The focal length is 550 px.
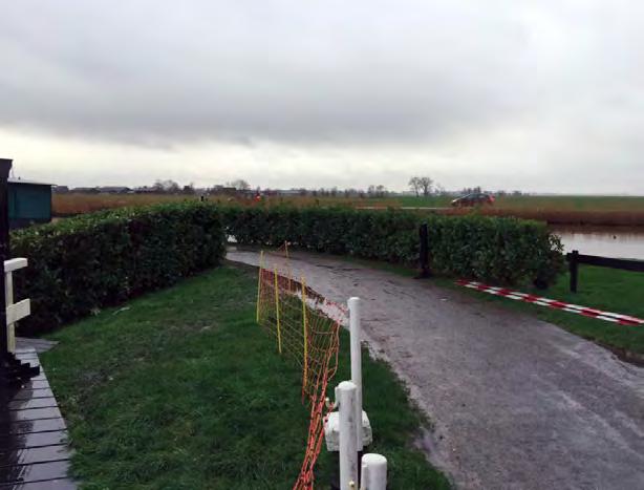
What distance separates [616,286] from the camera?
452 inches

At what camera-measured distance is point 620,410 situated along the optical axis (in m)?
5.27

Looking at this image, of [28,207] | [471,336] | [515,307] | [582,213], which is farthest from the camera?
[582,213]

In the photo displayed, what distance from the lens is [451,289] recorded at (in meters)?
11.3

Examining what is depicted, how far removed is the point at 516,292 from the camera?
34.6 feet

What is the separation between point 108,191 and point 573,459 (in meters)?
47.8

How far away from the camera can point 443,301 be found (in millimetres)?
10094

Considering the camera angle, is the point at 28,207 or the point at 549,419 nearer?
the point at 549,419

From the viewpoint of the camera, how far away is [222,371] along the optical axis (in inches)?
230

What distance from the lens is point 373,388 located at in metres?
5.42

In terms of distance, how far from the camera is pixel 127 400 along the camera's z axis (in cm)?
537

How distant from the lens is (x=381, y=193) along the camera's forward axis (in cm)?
6309

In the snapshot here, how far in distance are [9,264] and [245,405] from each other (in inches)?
105

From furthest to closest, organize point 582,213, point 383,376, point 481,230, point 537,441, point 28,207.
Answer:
point 582,213 → point 28,207 → point 481,230 → point 383,376 → point 537,441

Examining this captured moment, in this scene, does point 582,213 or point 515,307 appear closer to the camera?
point 515,307

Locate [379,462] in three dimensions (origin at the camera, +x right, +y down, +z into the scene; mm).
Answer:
(216, 822, 2090)

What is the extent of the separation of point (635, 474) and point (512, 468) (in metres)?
0.89

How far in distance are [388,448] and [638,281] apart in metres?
10.3

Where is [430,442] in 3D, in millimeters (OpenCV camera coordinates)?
(904, 1642, 4598)

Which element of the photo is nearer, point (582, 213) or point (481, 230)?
point (481, 230)

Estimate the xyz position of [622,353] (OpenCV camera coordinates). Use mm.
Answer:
(3798, 1365, 6977)

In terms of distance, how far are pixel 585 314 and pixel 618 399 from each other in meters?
3.51

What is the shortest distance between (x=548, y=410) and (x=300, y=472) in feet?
8.54
